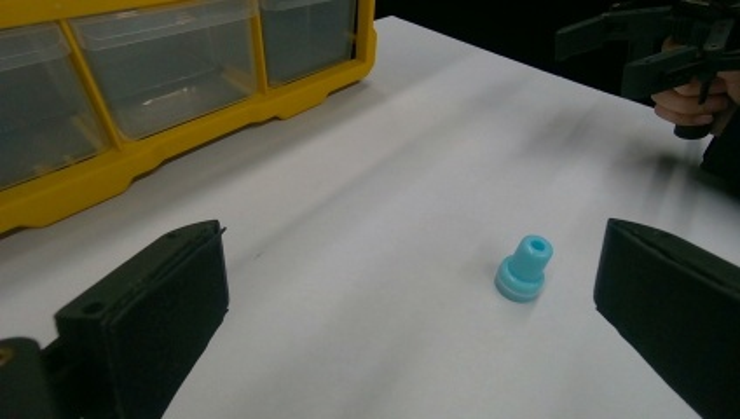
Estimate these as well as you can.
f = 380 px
### Locate the organizer and estimate the distance from the camera (centimeters).
(149,79), 24.7 cm

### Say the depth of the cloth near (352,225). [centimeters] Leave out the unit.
Not found

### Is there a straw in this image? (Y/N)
N

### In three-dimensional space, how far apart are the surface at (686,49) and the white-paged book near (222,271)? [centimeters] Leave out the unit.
Can't see any white-paged book

